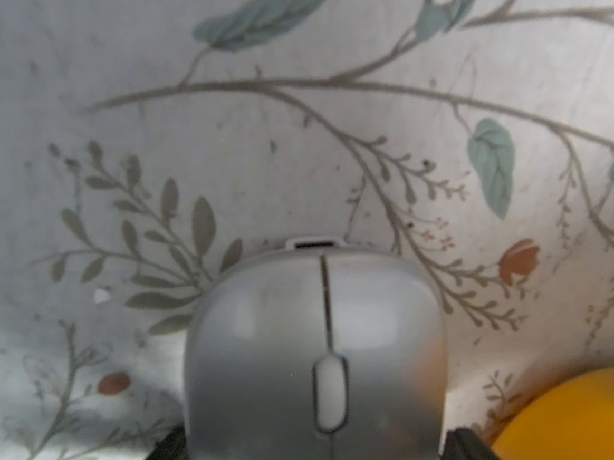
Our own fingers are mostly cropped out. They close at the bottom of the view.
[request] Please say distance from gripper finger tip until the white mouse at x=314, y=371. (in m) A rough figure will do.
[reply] 0.03
